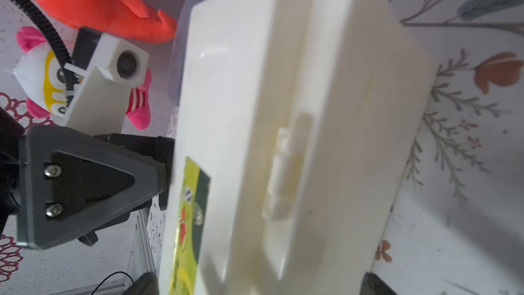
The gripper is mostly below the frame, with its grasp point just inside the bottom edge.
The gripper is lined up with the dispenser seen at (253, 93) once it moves 2 millimeters to the left and 70 millimeters up.
